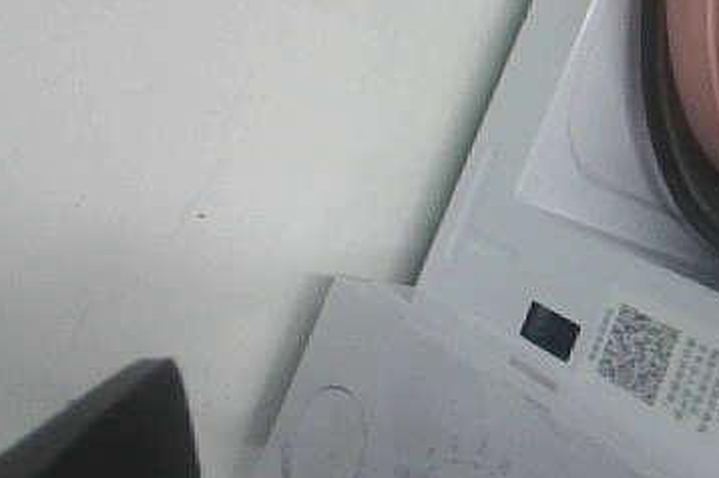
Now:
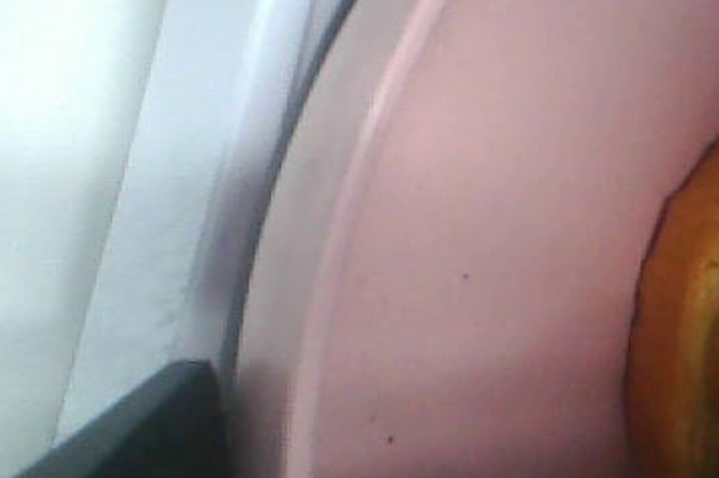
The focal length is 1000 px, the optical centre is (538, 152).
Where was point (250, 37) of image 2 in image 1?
out of view
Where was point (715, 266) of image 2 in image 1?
out of view
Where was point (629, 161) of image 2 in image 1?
out of view
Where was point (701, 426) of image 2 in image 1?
out of view
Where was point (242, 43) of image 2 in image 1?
out of view
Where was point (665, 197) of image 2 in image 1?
out of view
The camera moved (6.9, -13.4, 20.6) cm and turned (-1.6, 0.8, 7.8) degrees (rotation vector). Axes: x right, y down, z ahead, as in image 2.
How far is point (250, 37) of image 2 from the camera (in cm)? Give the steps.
Same point in image 1: out of view, so can't triangulate
Estimated depth ≈ 13.5 cm
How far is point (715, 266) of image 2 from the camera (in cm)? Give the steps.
Same point in image 1: out of view, so can't triangulate
Estimated depth ≈ 18.1 cm
